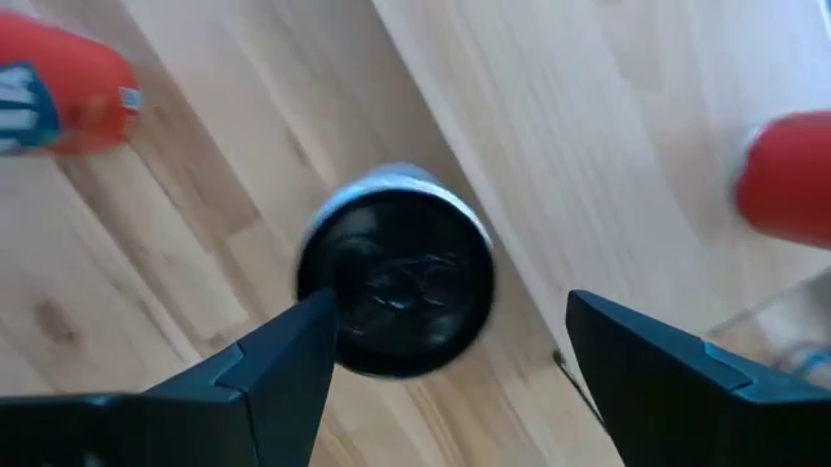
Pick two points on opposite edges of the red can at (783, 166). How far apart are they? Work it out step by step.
Real size ≈ 6.2 cm
Edge pixels: (783, 117), (783, 238)
Size in pixels = 238 − 117 = 121 px
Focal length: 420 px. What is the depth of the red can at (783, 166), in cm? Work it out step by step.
Depth = focal length × real size / size in pixels = 420 × 6.2 / 121 = 21.5 cm
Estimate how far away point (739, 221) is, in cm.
23.2
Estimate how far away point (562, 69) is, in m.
0.212
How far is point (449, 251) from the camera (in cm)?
11.0
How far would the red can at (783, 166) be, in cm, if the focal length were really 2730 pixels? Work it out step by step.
Depth = focal length × real size / size in pixels = 2730 × 6.2 / 121 = 139.9 cm
